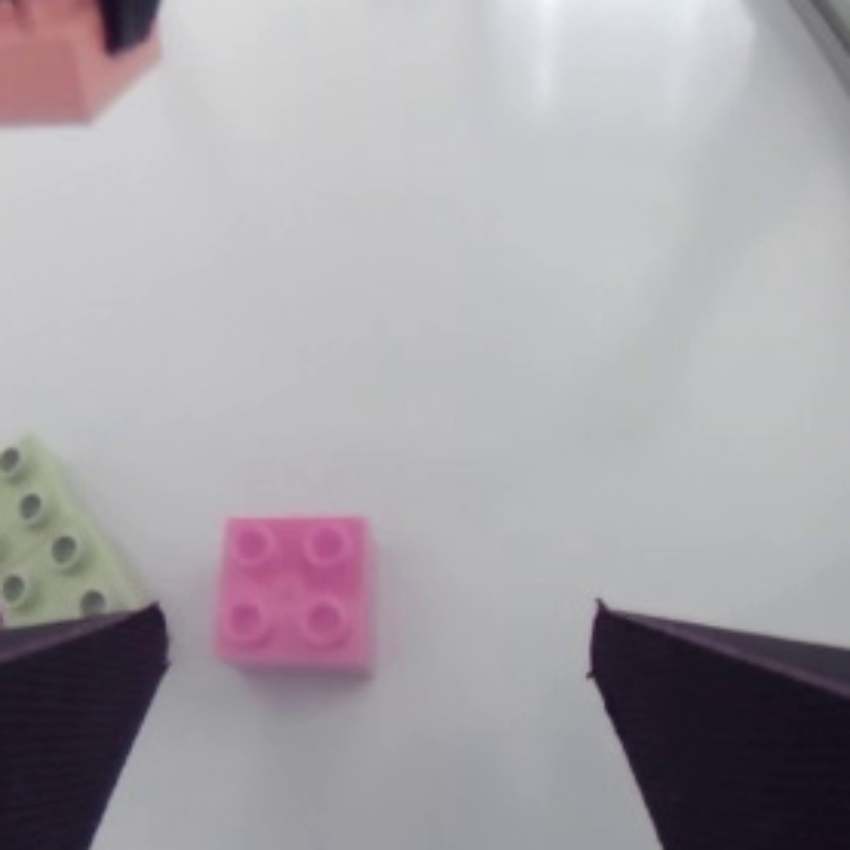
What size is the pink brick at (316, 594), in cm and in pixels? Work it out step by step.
True size ≈ 3.2 cm
Opposite edges: (220, 591), (371, 596)
Size in the image = √((371 − 220)² + (596 − 591)²) = 151 px
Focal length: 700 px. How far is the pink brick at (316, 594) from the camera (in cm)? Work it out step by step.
Distance = focal length × true size / size in the image = 700 × 3.2 / 151 = 14.8 cm
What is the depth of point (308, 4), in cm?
28.3
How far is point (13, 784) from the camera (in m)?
0.06
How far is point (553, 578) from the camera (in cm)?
15.4
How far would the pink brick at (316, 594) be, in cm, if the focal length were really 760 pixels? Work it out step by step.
Distance = focal length × true size / size in the image = 760 × 3.2 / 151 = 16.1 cm
